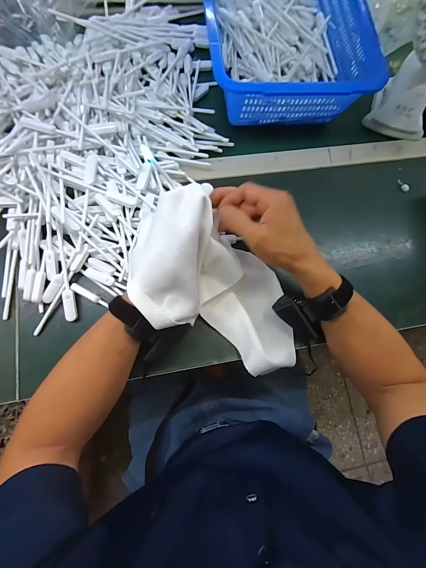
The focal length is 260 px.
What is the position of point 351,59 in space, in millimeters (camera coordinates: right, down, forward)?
(233, -378, 434)

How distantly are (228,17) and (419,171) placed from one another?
1.451 feet

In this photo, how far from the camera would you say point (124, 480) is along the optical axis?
0.464m

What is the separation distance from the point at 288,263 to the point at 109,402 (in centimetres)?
27.7

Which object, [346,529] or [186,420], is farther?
[186,420]

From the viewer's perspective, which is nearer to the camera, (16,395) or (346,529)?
(346,529)

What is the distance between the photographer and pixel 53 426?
0.900ft

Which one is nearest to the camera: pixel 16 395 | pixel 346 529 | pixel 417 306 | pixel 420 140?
pixel 346 529

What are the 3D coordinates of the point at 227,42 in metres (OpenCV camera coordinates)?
(0.027, -0.447, 0.475)

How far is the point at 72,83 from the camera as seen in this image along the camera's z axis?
1.304 feet

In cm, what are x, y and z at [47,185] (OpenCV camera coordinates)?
(-23.2, -13.8, 36.0)

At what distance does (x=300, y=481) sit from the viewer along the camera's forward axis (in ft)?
0.770

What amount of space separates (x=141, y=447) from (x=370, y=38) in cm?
81.4

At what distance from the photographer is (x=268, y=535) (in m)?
0.188

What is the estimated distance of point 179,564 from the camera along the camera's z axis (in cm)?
18.2

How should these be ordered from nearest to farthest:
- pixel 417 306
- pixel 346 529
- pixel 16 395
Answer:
1. pixel 346 529
2. pixel 16 395
3. pixel 417 306

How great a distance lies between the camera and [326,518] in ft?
0.643

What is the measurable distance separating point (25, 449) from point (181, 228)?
0.283 metres

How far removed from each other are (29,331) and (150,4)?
2.100 feet

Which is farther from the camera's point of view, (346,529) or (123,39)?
(123,39)

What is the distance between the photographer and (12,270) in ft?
1.211

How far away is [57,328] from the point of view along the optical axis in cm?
36.3

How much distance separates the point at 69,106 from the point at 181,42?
0.847 ft
